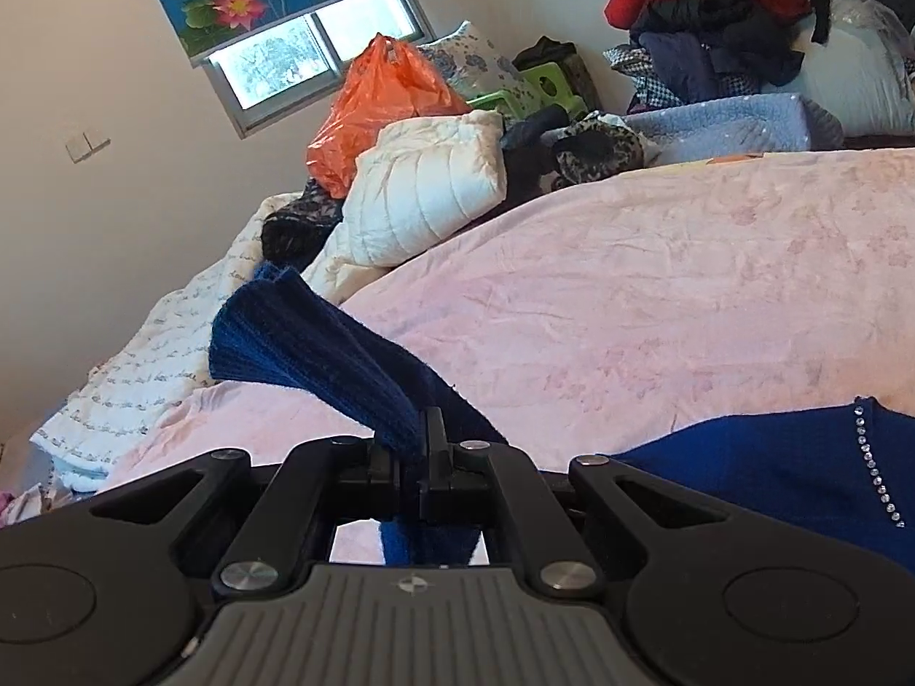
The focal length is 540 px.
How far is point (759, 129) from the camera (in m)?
0.720
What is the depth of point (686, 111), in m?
0.852
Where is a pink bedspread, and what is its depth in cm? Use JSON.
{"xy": [618, 313], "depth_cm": 46.6}
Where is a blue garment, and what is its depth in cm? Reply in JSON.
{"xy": [795, 468], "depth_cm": 23.6}
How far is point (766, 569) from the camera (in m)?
0.051
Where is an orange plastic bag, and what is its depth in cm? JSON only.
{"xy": [390, 83], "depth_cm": 116.9}
